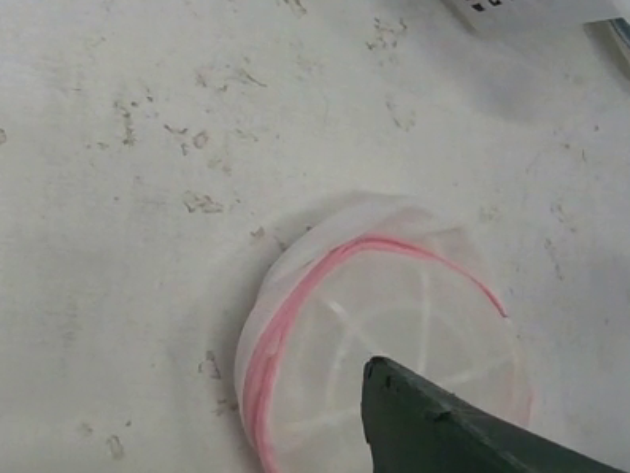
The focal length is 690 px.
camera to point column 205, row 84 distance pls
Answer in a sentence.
The distance between the lens and point column 205, row 84 is 34.9 cm.
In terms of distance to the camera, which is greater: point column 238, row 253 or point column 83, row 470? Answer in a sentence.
Of point column 238, row 253 and point column 83, row 470, the one farther from the camera is point column 238, row 253.
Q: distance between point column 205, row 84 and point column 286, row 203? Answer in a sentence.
The distance separating point column 205, row 84 and point column 286, row 203 is roughly 7.4 cm.
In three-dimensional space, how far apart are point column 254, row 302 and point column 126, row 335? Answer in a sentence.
The vector from point column 254, row 302 to point column 126, row 335 has a length of 7.3 cm.
